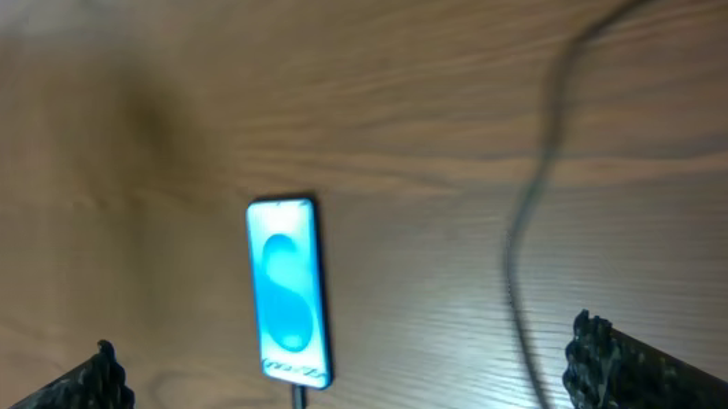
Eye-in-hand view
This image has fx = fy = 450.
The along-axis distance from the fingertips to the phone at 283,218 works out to 0.261 m.
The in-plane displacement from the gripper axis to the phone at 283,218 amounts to 0.042 m left and 0.087 m down.
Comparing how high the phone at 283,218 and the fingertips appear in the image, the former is higher.
